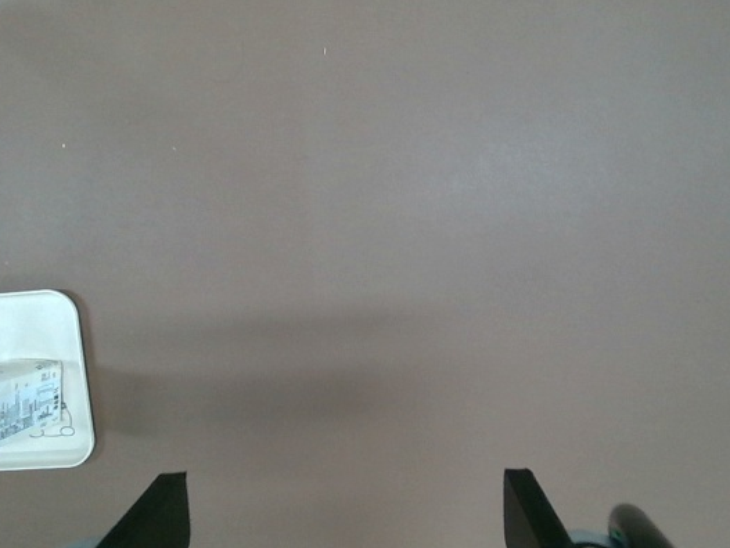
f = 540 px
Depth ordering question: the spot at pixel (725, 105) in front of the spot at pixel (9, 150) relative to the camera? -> yes
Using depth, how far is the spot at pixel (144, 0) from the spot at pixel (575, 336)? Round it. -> 24 inches
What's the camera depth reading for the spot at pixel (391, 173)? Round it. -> 24 inches
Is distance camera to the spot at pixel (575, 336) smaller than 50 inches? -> yes
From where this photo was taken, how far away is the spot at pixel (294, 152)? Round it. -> 24 inches
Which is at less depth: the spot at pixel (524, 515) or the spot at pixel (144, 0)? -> the spot at pixel (524, 515)
